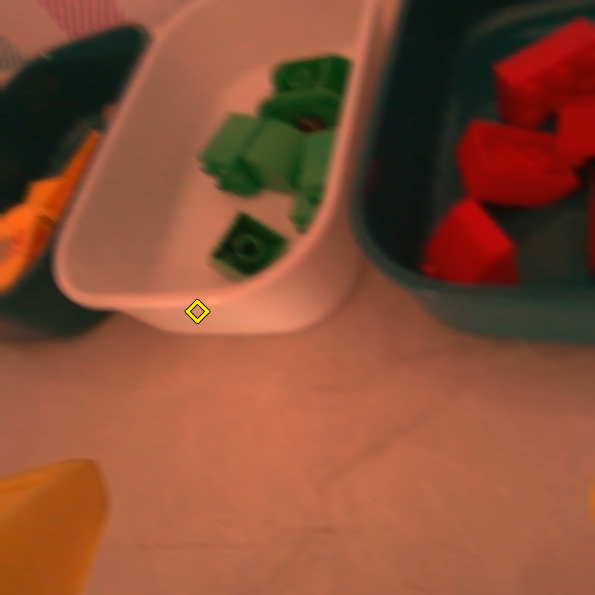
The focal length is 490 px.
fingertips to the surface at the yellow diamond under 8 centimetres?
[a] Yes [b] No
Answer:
b
